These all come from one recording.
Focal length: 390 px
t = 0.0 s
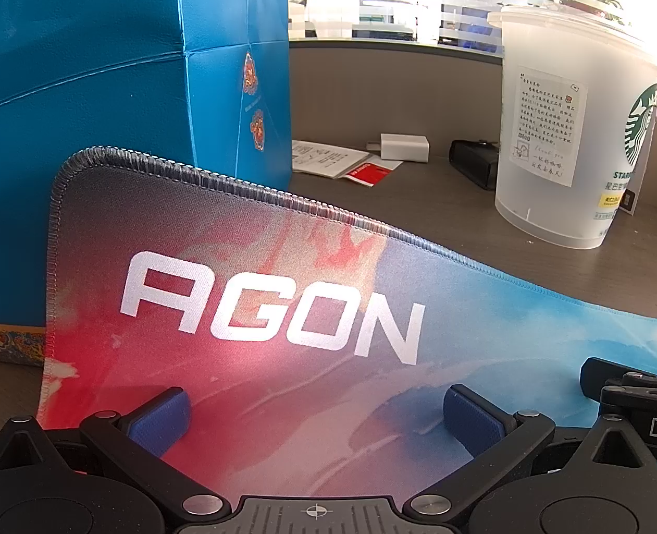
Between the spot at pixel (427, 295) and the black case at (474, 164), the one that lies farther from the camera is the black case at (474, 164).
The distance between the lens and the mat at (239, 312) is 13.8 cm.
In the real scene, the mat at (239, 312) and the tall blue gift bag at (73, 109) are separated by 9.1 cm, point to point.
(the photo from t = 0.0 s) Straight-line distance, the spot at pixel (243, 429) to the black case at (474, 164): 33.3 cm.
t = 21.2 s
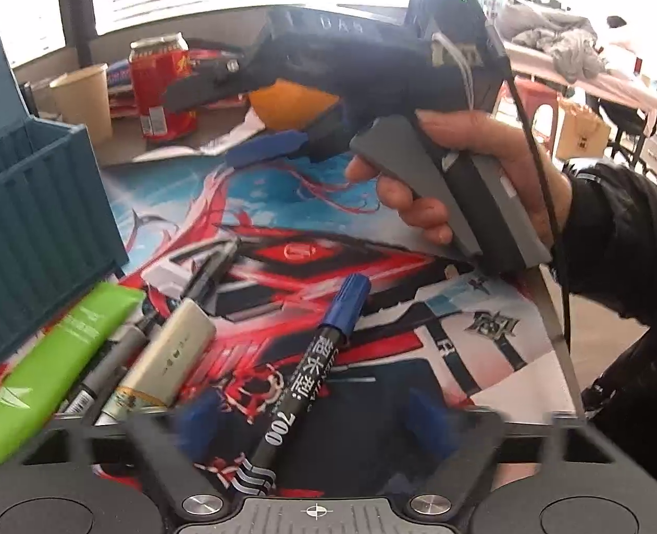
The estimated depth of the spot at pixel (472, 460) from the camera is 7.4 cm.
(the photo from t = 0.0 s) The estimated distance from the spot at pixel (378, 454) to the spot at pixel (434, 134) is 38.5 cm.
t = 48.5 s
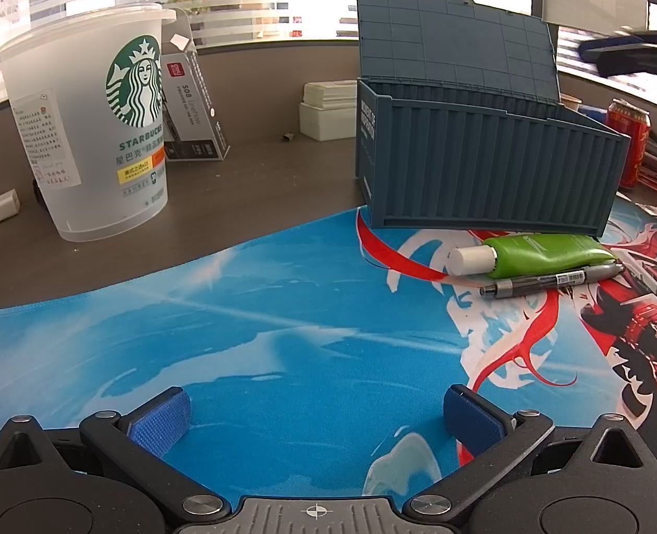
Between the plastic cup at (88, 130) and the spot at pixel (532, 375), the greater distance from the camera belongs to the plastic cup at (88, 130).
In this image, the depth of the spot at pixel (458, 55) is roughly 32.0 cm.
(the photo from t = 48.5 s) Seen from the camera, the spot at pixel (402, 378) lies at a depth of 16.7 cm.
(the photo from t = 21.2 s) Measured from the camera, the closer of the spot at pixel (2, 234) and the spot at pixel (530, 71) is the spot at pixel (2, 234).
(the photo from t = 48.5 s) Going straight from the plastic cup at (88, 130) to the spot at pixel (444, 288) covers 26.5 cm.
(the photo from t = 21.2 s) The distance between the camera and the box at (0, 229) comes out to 14.6 cm.
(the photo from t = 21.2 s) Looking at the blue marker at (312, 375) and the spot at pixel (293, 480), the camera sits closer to the spot at pixel (293, 480).
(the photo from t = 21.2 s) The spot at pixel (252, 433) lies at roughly 15.0 cm from the camera.
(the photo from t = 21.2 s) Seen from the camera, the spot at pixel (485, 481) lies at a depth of 6.7 cm.
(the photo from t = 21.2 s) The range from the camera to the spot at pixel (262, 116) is 35.7 cm.
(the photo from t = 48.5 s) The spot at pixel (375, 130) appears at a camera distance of 24.5 cm.
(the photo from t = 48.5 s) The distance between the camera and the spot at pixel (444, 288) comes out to 22.4 cm.
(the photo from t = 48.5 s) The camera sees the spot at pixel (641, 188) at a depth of 43.3 cm.
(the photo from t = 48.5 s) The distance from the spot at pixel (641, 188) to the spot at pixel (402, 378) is 53.7 cm.
